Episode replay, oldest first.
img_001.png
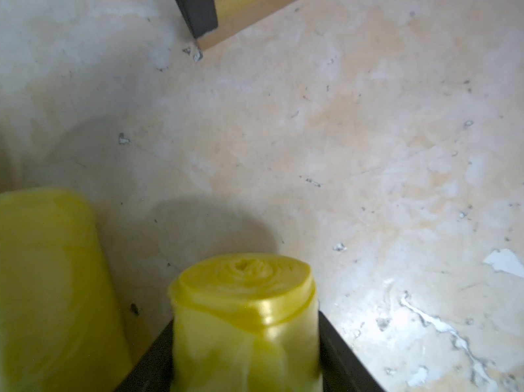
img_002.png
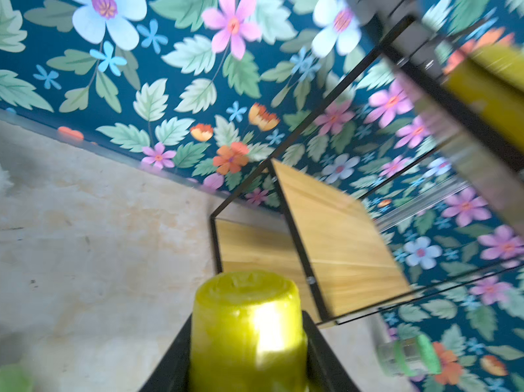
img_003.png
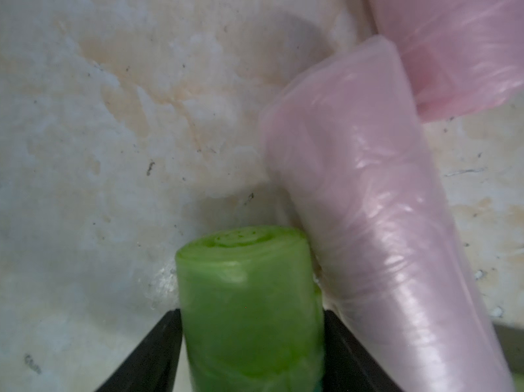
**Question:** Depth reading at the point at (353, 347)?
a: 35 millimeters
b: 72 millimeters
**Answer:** b: 72 millimeters

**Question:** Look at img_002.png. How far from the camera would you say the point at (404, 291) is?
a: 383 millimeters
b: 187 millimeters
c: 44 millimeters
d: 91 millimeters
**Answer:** a: 383 millimeters

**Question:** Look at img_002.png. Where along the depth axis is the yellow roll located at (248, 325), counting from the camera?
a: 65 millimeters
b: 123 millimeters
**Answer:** a: 65 millimeters

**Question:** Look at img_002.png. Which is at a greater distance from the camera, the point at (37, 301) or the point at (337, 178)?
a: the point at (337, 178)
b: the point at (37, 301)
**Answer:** a: the point at (337, 178)

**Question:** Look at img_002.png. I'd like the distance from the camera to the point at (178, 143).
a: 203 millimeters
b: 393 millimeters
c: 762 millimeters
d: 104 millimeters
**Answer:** b: 393 millimeters

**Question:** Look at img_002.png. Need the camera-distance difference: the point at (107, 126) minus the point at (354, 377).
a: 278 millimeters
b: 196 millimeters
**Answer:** a: 278 millimeters

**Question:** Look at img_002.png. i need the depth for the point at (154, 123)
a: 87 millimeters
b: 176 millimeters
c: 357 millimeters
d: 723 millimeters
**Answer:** c: 357 millimeters

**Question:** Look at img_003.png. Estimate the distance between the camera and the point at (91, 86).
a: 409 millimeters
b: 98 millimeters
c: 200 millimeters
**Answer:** b: 98 millimeters

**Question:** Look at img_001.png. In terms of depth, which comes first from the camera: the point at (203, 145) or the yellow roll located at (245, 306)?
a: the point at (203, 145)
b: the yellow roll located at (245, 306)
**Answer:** b: the yellow roll located at (245, 306)

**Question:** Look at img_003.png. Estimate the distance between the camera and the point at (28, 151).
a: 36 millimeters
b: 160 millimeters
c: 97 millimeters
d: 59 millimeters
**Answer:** c: 97 millimeters

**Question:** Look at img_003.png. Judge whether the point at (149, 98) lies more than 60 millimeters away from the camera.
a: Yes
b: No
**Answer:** a: Yes

